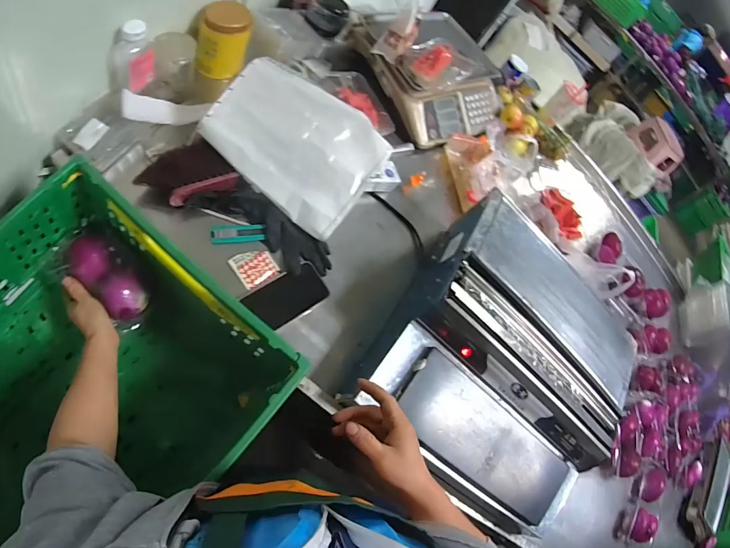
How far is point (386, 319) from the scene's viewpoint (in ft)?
2.40

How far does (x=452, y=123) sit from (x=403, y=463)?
2.624 feet

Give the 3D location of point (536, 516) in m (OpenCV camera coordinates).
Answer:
(0.333, 0.441, 0.631)

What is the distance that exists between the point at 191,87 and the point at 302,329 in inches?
20.06

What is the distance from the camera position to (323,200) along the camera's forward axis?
676 millimetres

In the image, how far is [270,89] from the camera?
607 mm

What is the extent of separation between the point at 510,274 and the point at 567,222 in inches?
20.42

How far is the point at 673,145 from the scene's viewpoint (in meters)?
1.75

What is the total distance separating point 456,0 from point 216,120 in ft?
4.64

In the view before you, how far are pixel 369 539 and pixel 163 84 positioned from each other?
0.80 metres

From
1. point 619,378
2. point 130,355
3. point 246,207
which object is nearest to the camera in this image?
point 130,355

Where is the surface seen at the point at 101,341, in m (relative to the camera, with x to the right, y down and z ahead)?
(-0.328, 0.092, 0.450)

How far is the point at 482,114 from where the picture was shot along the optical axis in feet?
3.33

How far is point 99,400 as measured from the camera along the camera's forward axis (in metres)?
0.39

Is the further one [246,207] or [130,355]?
[246,207]

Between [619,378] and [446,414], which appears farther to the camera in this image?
[619,378]

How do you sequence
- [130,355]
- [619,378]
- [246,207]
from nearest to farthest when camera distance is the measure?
[130,355], [246,207], [619,378]

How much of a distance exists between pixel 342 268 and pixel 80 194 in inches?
17.43

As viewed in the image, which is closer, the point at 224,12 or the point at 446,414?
the point at 446,414

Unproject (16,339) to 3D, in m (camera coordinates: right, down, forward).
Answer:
(-0.536, 0.116, 0.482)

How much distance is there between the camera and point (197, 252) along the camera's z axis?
2.075 ft

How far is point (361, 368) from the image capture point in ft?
2.16

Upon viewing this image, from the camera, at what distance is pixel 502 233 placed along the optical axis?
2.251 feet
